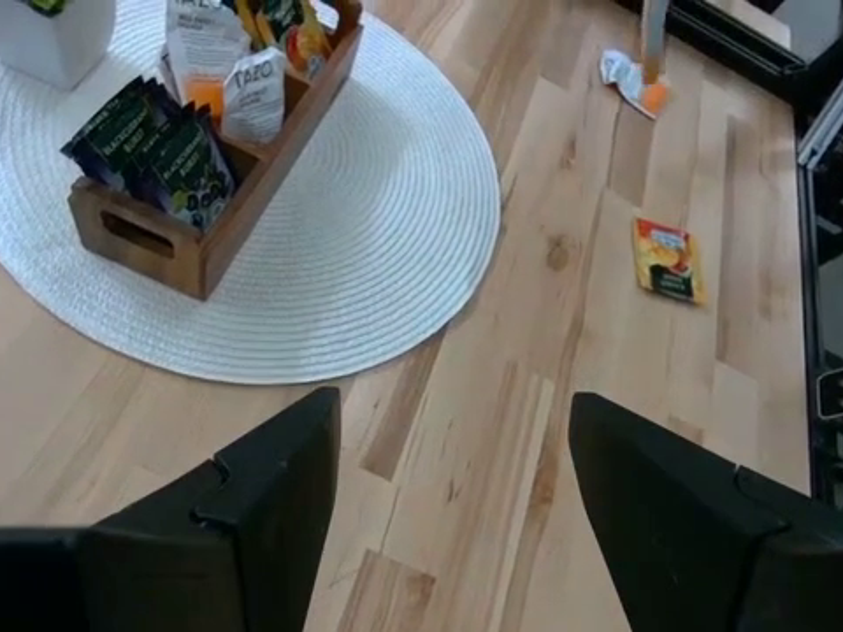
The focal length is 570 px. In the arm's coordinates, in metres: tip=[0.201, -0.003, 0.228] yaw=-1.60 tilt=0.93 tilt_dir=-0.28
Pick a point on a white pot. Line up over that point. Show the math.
White pot: at (51, 46)
Where the gripper would land: (293, 573)
Error right in the image ≈ -0.187 m
Error up in the image ≈ 0.278 m
Image right, in the arm's axes = (cos(yaw), sin(yaw)) = (cos(-1.60), sin(-1.60)) = (-0.029, -1.000)
Image up, in the arm's axes = (-sin(yaw), cos(yaw)) = (1.000, -0.029)
Move = error right × image right + error up × image up = -0.187 × (-0.029, -1.000) + 0.278 × (1.000, -0.029) = (0.283, 0.179) m
Goal = tip + move = (0.201, -0.003) + (0.283, 0.179) = (0.484, 0.176) m
Distance to move = √(0.283² + 0.179²) = 0.335 m
Lined up before moving (within 0.02 m)? 0.335 ≥ 0.02, so no
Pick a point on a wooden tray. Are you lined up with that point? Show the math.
Wooden tray: at (129, 234)
Where the gripper would land: (293, 573)
Error right in the image ≈ -0.117 m
Error up in the image ≈ 0.165 m
Image right, in the arm's axes = (cos(yaw), sin(yaw)) = (cos(-1.60), sin(-1.60)) = (-0.029, -1.000)
Image up, in the arm's axes = (-sin(yaw), cos(yaw)) = (1.000, -0.029)
Move = error right × image right + error up × image up = -0.117 × (-0.029, -1.000) + 0.165 × (1.000, -0.029) = (0.168, 0.112) m
Goal = tip + move = (0.201, -0.003) + (0.168, 0.112) = (0.369, 0.109) m
Distance to move = √(0.168² + 0.112²) = 0.202 m
Lined up (within 0.02 m)? 0.202 ≥ 0.02, so no
